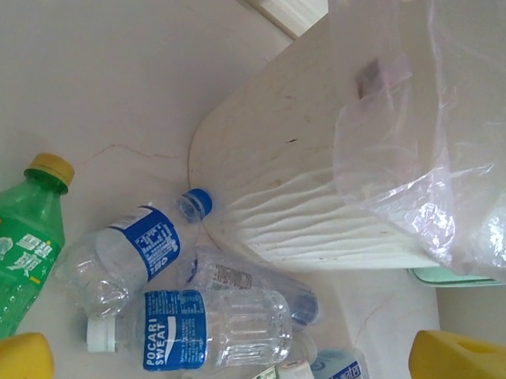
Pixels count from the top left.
Looking at the picture, are the fingertips to the right or to the left of the Pocari Sweat bottle?
right

Does forward motion of 90 millimeters put the gripper's fingertips on the far side of the point level with the Pocari Sweat bottle?
No

